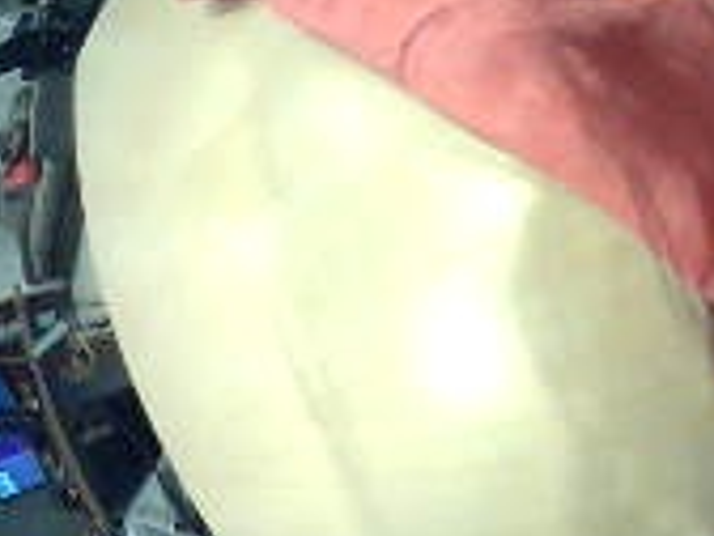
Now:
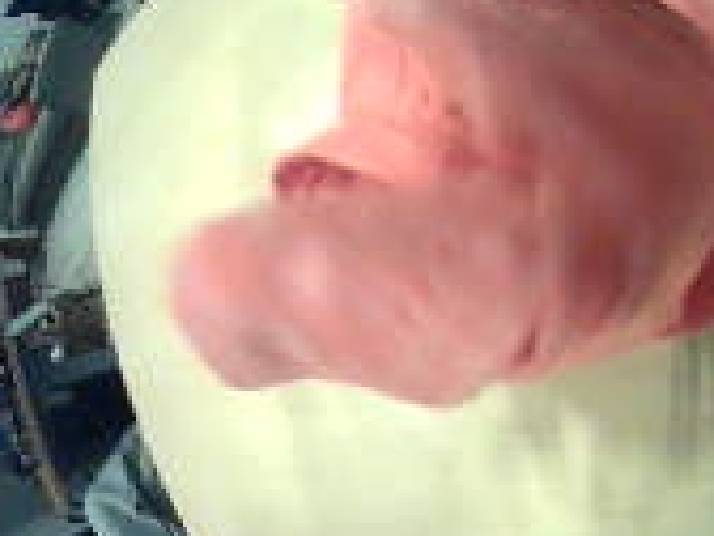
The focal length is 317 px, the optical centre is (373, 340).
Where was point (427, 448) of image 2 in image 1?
[427, 166]
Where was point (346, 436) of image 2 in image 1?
[314, 213]
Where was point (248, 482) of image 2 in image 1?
[223, 376]
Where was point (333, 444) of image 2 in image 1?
[302, 239]
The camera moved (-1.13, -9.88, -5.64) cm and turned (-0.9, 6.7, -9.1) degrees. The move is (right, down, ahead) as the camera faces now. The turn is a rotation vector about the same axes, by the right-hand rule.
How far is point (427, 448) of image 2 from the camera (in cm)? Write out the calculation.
In image 1: (427, 166)
Lens distortion: too large to triangulate
Estimated depth ≈ 14.1 cm
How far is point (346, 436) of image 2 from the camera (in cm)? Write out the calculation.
In image 1: (314, 213)
Lens distortion: small
Without the rotation = (314, 213) rotated by (0.9, -6.7, 9.1) degrees = (296, 193)
Shift in y = 193 - 436 = -243 px
Pixels from centre = 193 - 340 = -147 px
Depth = (focal length × move down - pixels from centre × move ahead) / shift = (317 × (-9.88) - (-147) × (-5.64)) / (-243) = (-3131.96 - 829.08) / (-243) = -3961.04 / (-243) = 16.3 cm
